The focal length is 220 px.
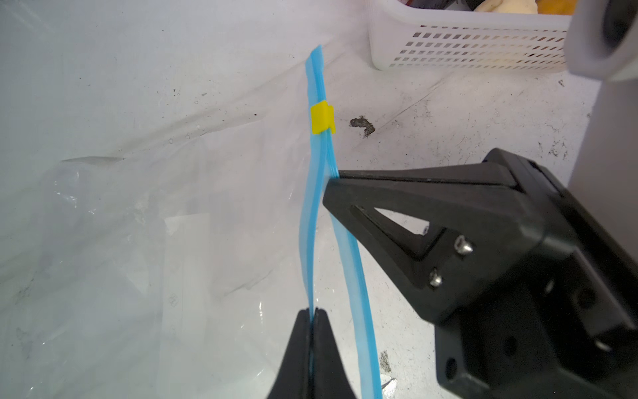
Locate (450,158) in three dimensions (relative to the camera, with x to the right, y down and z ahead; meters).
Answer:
(0.170, -0.044, 0.279)

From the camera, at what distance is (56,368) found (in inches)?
8.02

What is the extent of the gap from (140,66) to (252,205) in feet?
0.702

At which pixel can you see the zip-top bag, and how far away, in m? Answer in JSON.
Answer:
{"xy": [138, 224], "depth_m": 0.235}

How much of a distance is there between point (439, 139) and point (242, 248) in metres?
0.266

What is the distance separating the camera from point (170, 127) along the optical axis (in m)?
0.260

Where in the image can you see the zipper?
(348,263)

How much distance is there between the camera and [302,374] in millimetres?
63

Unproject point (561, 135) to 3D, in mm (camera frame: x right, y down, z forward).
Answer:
(330, -76, 298)

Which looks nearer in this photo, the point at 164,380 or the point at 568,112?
the point at 164,380

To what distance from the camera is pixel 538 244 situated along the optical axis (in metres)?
0.073

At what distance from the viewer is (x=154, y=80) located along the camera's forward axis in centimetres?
27.1

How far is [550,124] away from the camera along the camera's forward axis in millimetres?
301

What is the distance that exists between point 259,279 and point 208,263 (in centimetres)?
5.4

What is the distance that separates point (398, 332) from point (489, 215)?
20.1 cm

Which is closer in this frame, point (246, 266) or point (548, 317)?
point (548, 317)

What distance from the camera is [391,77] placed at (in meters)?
0.297

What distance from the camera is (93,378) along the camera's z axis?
0.204 m

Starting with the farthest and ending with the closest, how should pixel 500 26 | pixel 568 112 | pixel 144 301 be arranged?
pixel 568 112 > pixel 144 301 > pixel 500 26
